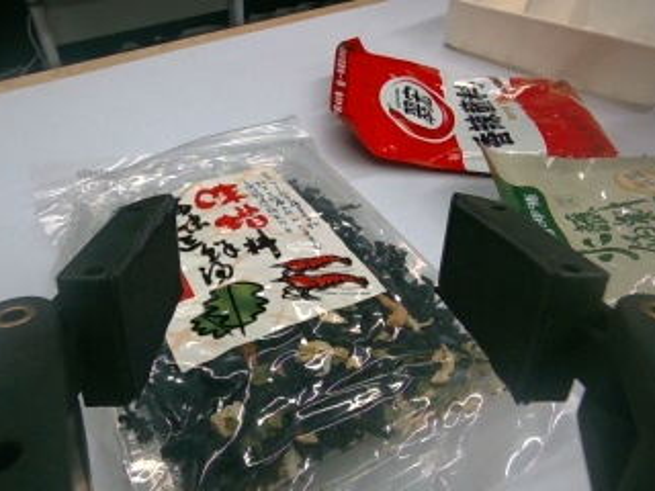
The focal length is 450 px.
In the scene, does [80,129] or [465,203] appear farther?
[80,129]

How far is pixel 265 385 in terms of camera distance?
0.542ft

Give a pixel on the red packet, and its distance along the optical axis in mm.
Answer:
(453,113), 377 mm

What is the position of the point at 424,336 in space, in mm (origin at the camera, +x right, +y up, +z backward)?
(42, -40, -199)

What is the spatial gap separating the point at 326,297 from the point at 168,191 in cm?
12.5

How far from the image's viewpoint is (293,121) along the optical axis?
13.67 inches

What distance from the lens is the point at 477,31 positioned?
1.517ft

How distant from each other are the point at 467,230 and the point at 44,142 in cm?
33.3

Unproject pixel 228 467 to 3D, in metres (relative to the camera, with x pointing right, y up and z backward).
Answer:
(-0.034, -0.075, -0.147)

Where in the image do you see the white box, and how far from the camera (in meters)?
(588, 39), 0.403 meters

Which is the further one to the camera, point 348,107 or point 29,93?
point 29,93

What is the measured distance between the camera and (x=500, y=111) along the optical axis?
0.374 meters

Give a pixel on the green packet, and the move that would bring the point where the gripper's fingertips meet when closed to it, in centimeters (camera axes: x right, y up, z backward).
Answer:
(637,224), offset (18.9, 0.8, -17.3)

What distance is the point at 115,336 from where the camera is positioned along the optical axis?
0.238 feet

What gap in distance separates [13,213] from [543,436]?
0.305m

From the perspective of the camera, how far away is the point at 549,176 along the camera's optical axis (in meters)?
0.301

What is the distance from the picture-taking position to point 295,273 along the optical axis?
0.685ft

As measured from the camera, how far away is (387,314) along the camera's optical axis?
202 millimetres

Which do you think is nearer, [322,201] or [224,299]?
[224,299]

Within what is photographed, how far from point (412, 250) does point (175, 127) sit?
0.213m
